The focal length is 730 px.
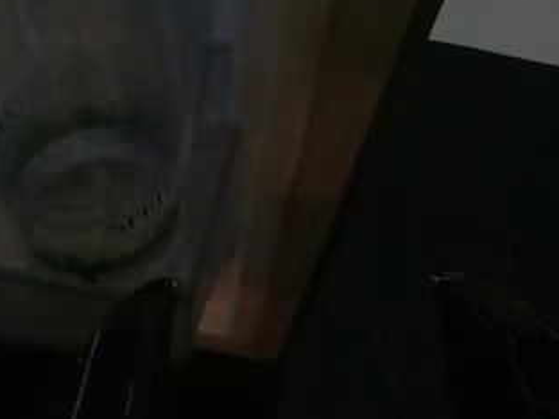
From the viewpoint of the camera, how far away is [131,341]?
0.288ft

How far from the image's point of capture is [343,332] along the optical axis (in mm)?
549

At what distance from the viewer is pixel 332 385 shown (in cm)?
53.2

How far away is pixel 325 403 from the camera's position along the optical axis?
0.526 metres

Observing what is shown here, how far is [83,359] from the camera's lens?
3.33 inches

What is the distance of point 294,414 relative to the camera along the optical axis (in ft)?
1.712
